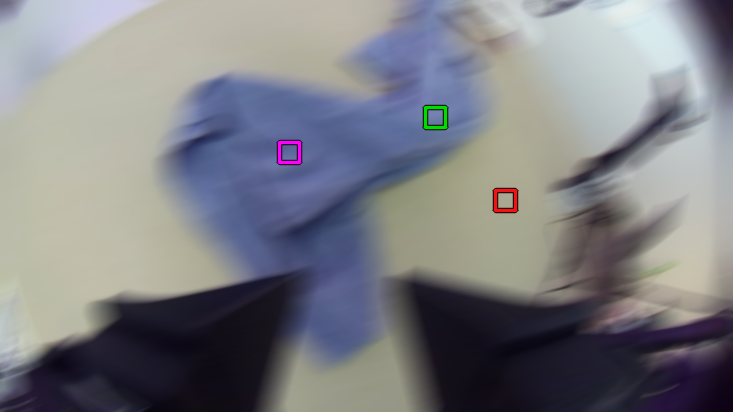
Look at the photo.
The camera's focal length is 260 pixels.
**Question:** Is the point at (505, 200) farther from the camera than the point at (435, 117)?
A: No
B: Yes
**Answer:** B

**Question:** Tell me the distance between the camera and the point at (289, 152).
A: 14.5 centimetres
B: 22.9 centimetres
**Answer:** B

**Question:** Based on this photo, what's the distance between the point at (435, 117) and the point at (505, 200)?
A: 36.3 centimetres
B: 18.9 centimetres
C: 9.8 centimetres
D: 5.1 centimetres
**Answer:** B

